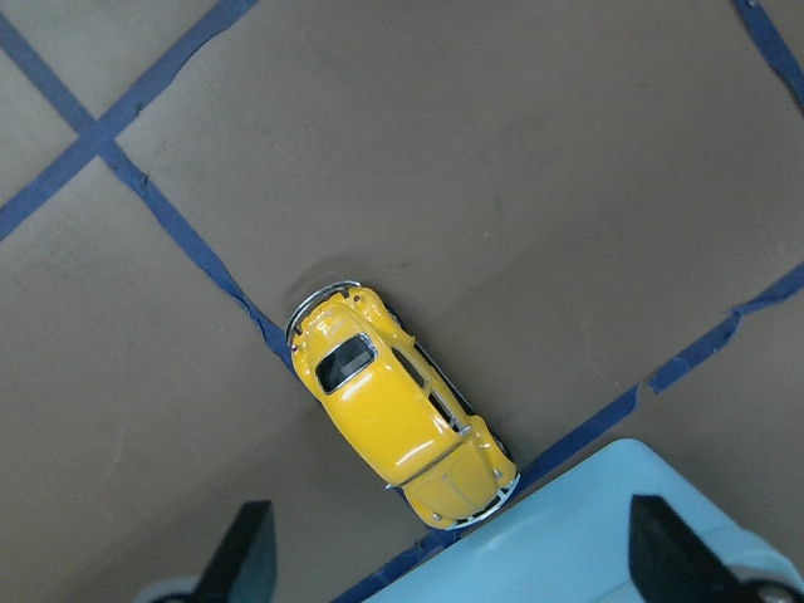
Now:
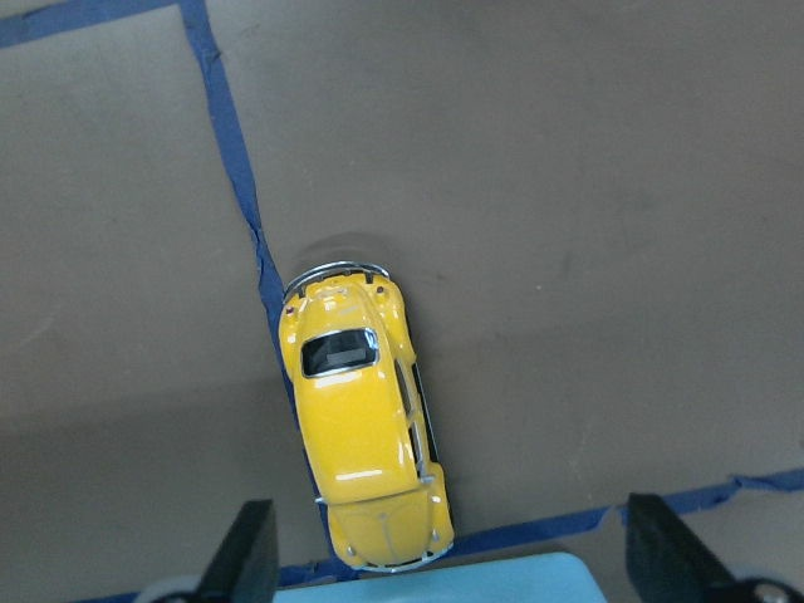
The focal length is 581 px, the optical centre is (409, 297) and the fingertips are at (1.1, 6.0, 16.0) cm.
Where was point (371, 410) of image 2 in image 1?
[393, 397]
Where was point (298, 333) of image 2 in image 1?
[309, 363]
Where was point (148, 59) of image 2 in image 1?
[97, 208]
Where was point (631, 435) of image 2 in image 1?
[625, 317]
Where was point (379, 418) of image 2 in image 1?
[402, 400]
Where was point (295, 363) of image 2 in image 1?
[317, 388]
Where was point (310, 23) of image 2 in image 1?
[203, 117]
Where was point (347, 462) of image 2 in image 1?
[396, 448]
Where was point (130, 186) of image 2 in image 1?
[130, 311]
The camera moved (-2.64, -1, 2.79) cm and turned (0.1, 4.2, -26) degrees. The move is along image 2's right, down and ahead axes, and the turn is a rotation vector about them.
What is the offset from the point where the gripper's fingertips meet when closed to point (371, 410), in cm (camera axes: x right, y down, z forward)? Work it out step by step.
Match in image 1: (393, 397)
Lens distortion: small
Without the rotation = (393, 397) rotated by (-0.1, -4.2, 26) degrees = (309, 372)
Parallax in x = 309 − 371 = -62 px
Pixels from centre = 309 − 409 = -100 px
Depth = (focal length × move right − pixels from centre × move ahead) / parallax = (581 × (-2.64) − (-100) × 2.79) / (-62) = (-1533.84 − (-279)) / (-62) = -1254.84 / (-62) = 20.2 cm
Right of the camera = (x − centre x) × depth / focal length = (371 − 409) × 20.2 / 581 = -1.3 cm
Down from the camera = (y − centre y) × depth / focal length = (410 − 297) × 20.2 / 581 = 3.9 cm
Offset = (right, down, depth) − fingertips = (-1.3, 3.9, 20.2) − (1.1, 6.0, 16.0) = (-2.4, -2.1, 4.2) cm
Would closing now pinch that exact spot? no
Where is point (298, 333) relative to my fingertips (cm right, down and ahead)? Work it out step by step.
Match in image 1: (309, 363)
Lens distortion: small
Without the rotation = (309, 363) rotated by (-0.1, -4.2, 26) degrees = (246, 304)
Parallax in x = 246 − 298 = -52 px
Pixels from centre = 246 − 409 = -163 px
Depth = (focal length × move right − pixels from centre × move ahead) / parallax = (581 × (-2.64) − (-163) × 2.79) / (-52) = (-1533.84 − (-454.77)) / (-52) = -1079.07 / (-52) = 20.8 cm
Right of the camera = (x − centre x) × depth / focal length = (298 − 409) × 20.8 / 581 = -4.0 cm
Down from the camera = (y − centre y) × depth / focal length = (333 − 297) × 20.8 / 581 = 1.3 cm
Offset = (right, down, depth) − fingertips = (-4.0, 1.3, 20.8) − (1.1, 6.0, 16.0) = (-5.1, -4.7, 4.8) cm
Would closing now pinch that exact spot? no
